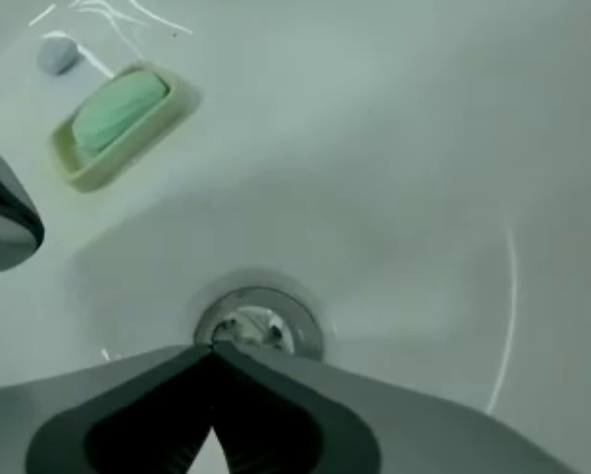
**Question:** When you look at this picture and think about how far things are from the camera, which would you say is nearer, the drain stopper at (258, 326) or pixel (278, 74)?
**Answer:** the drain stopper at (258, 326)

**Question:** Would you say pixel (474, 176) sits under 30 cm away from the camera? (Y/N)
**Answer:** Y

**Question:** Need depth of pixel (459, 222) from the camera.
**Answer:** 14.9 cm

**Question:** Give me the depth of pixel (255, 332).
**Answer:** 14.5 cm

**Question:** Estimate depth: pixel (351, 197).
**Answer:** 16.1 cm

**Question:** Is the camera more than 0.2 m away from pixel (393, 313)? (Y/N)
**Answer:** N

